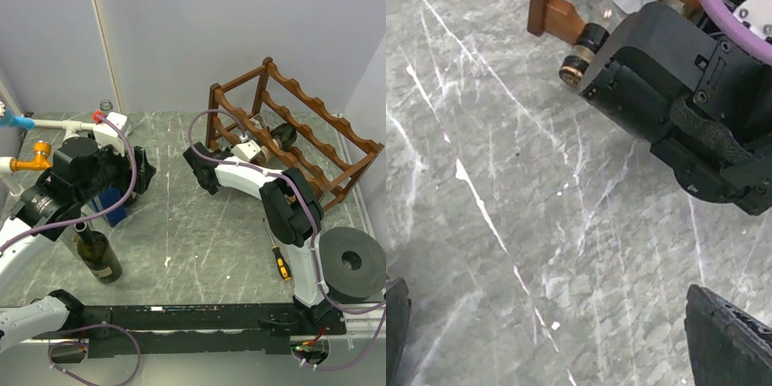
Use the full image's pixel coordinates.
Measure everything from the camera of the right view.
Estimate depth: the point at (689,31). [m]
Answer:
roughly 0.294m
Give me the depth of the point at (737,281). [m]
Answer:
roughly 0.496m
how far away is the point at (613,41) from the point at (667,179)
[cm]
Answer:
roughly 24.5cm
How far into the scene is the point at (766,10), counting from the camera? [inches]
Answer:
roughly 14.3in
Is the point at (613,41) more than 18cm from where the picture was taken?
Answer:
yes
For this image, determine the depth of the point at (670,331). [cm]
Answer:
roughly 46.7cm
